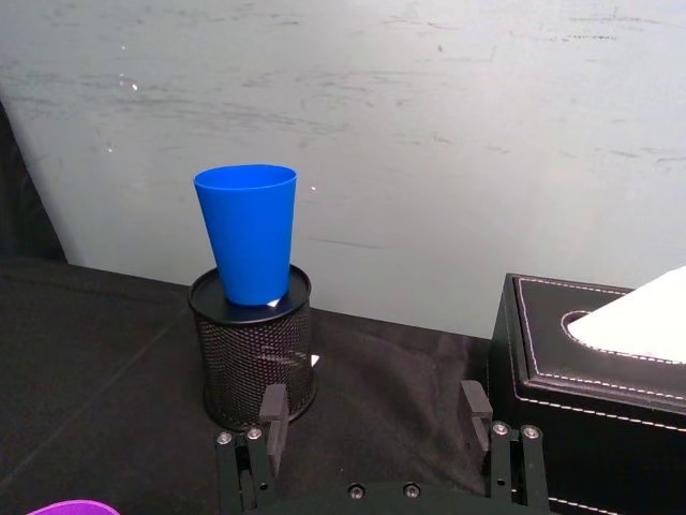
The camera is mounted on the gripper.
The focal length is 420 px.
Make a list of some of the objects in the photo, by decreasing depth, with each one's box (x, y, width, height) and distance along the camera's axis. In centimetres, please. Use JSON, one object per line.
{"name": "black mesh pen holder", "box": [189, 265, 126, 165], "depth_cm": 26.8}
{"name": "white tissue", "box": [568, 266, 118, 97], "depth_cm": 24.1}
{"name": "blue plastic cup", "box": [194, 164, 103, 142], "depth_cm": 24.0}
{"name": "black leather tissue box", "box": [487, 275, 199, 239], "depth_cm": 21.4}

